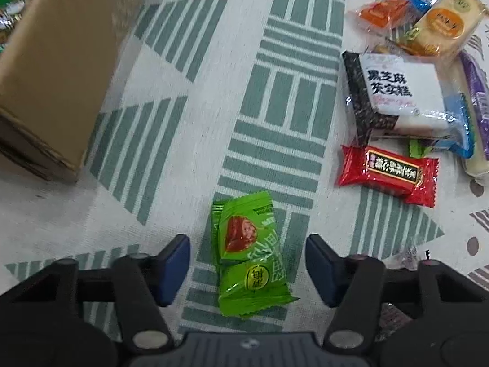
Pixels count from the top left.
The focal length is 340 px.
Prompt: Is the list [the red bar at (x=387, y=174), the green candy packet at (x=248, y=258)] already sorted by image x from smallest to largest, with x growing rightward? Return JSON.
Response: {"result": "no"}

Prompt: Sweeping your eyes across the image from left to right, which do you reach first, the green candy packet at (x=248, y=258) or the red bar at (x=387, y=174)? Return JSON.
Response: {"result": "the green candy packet"}

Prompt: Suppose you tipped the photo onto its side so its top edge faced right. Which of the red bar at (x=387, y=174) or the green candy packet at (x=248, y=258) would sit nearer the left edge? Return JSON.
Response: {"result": "the green candy packet"}

